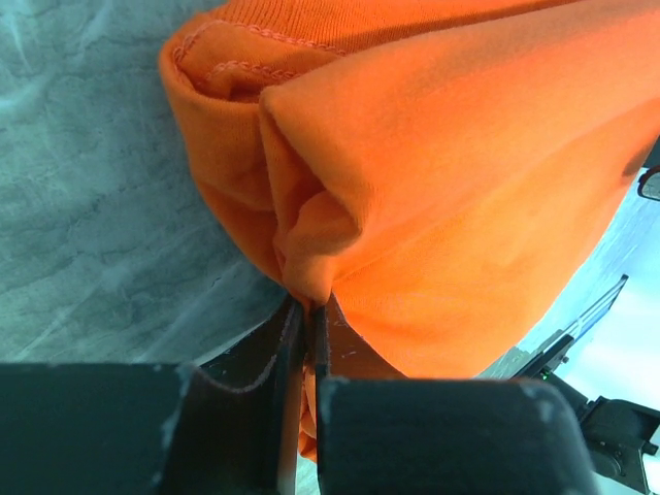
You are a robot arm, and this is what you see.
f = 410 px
The left-right offset of the orange cloth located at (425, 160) with respect to the end effector is 3cm to the right.
The image puts the orange cloth at a depth of 11cm.
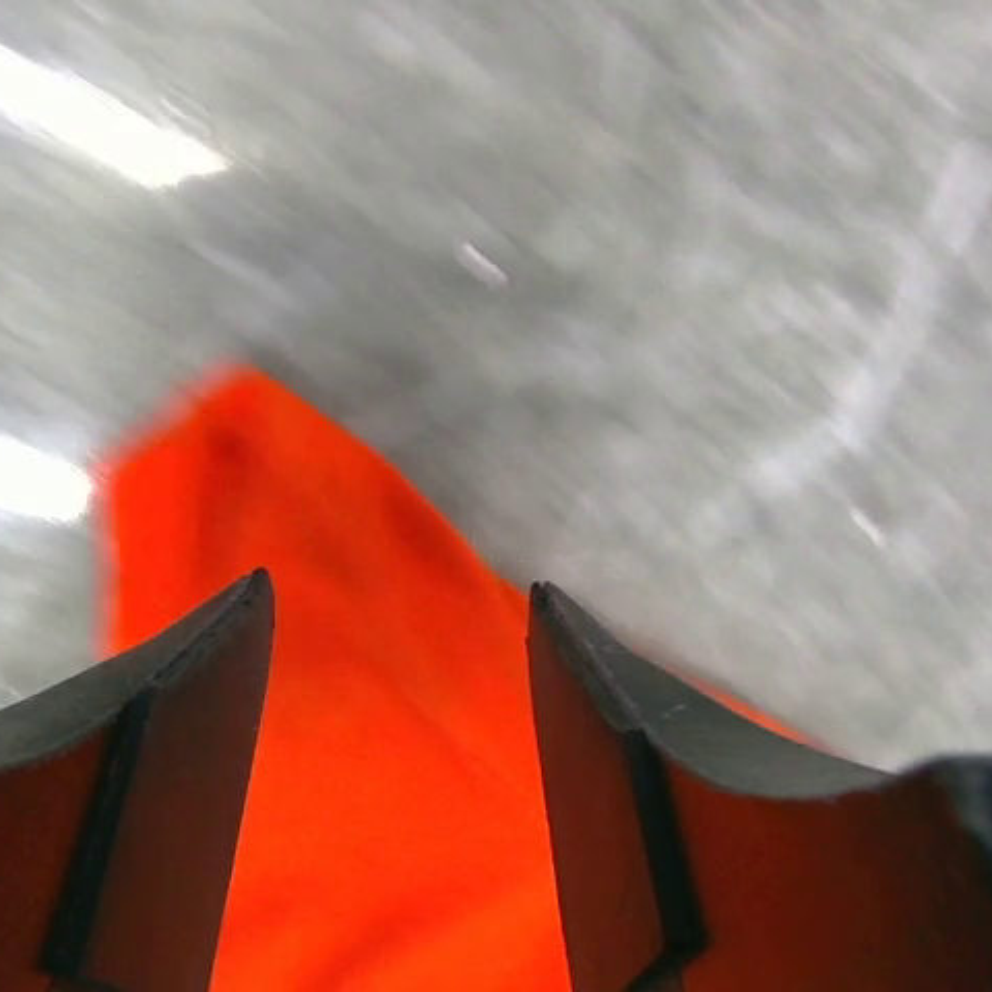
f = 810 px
The image puts the orange cloth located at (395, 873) at a depth of 27cm.
